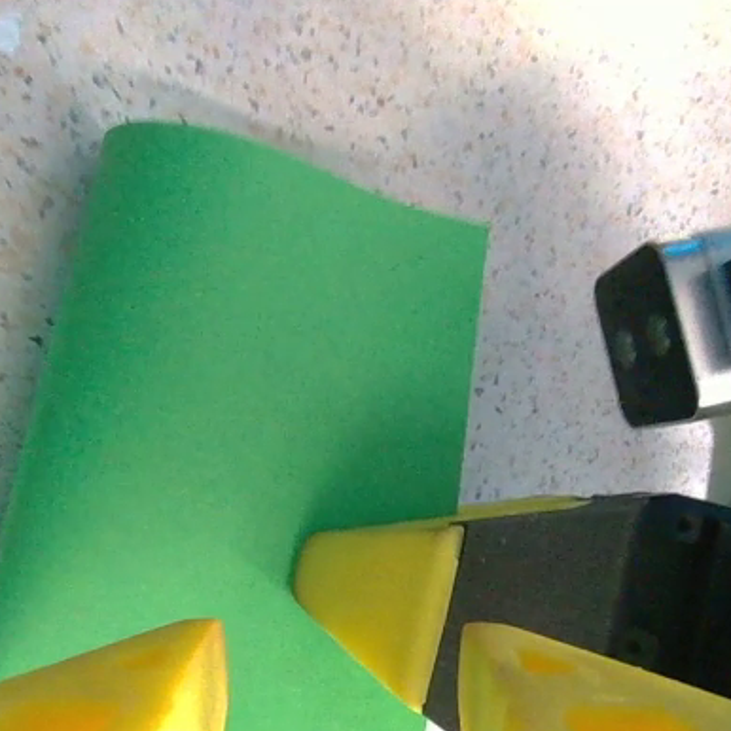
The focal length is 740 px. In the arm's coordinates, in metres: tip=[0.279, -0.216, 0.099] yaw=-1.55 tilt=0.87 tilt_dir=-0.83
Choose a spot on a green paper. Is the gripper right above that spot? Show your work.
Green paper: pixel (258, 377)
Going straight down, the gripper lands at: (111, 578)
Gap right in the image ≈ 0.029 m
Gap up in the image ≈ 0.040 m
Image right, in the arm's axes = (cos(yaw), sin(yaw)) = (cos(-1.55), sin(-1.55)) = (0.021, -1.000)
Image up, in the arm's axes = (-sin(yaw), cos(yaw)) = (1.000, 0.021)
Move = gap right · image right + gap up · image up = 0.029 · (0.021, -1.000) + 0.040 · (1.000, 0.021) = (0.041, -0.028) m
New position = tip + move = (0.279, -0.216) + (0.041, -0.028) = (0.320, -0.244) m
Length of the move = √(0.041² + (-0.028)²) = 0.050 m
Lined up (within 0.02 m)? 0.050 ≥ 0.02, so no
